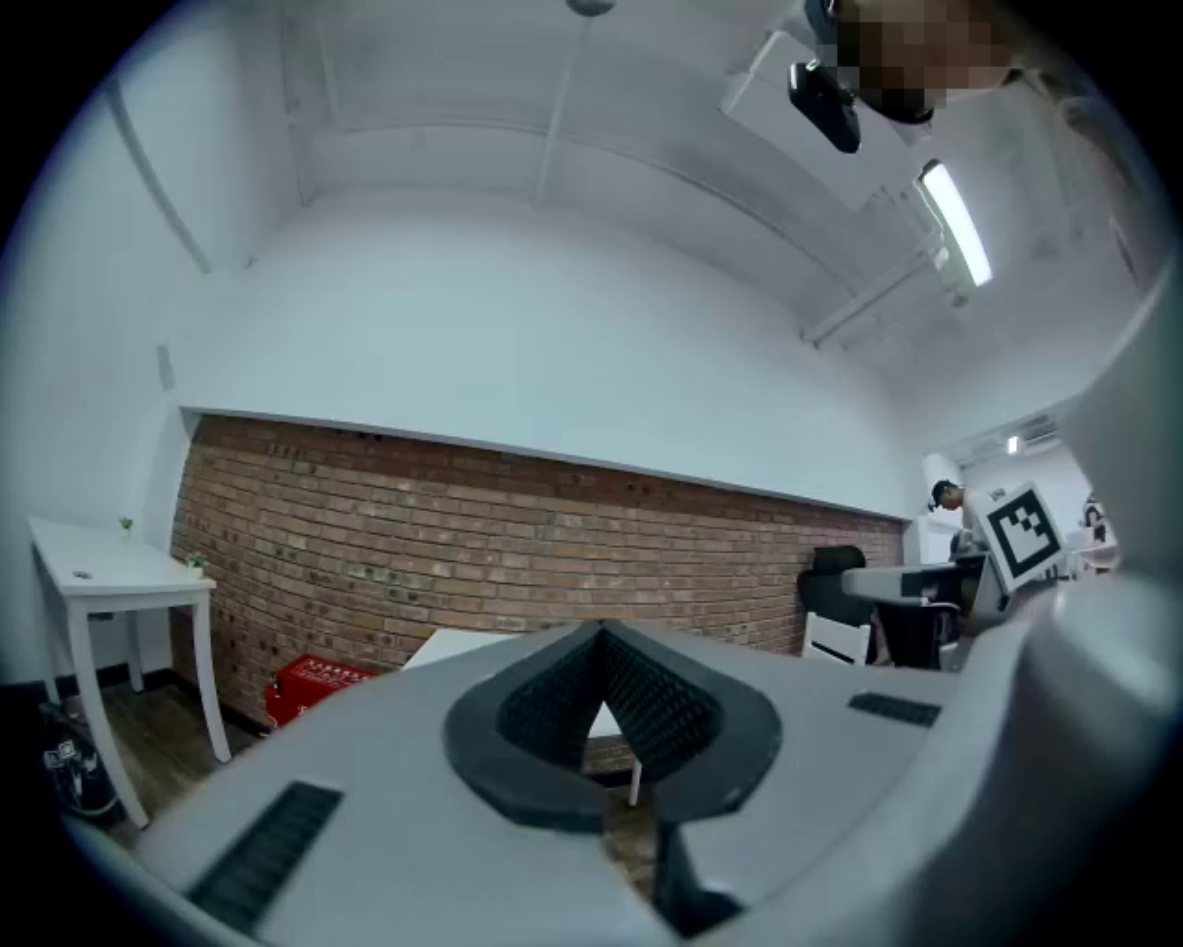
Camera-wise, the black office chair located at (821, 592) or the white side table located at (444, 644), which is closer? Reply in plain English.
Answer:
The white side table is closer.
